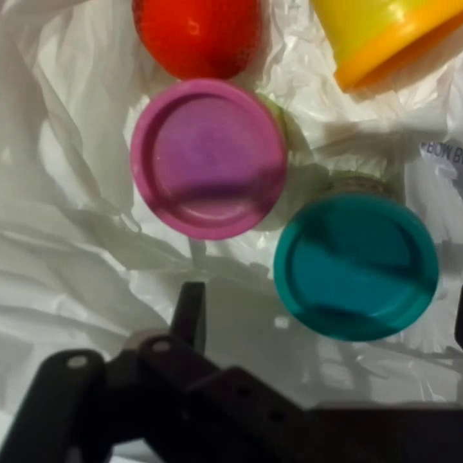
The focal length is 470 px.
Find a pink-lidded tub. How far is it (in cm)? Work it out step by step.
Pixel: (209, 157)
Edge pixels: (137, 122), (278, 196)
Span in the image = sqrt((278 - 137)^2 + (196 - 122)^2) = 159 px
Actual span ≈ 5.0 cm
Distance from the camera = focal length * actual span / span in the image = 470 * 5.0 / 159 = 14.8 cm
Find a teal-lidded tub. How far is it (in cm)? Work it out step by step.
Pixel: (357, 266)
Edge pixels: (273, 267), (438, 267)
Span in the image = 438 - 273 = 165 px
Actual span ≈ 5.0 cm
Distance from the camera = focal length * actual span / span in the image = 470 * 5.0 / 165 = 14.2 cm
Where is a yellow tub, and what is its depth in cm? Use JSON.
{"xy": [384, 33], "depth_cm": 13.1}
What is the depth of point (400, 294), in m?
0.151
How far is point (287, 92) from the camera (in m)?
0.177
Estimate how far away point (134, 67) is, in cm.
17.7
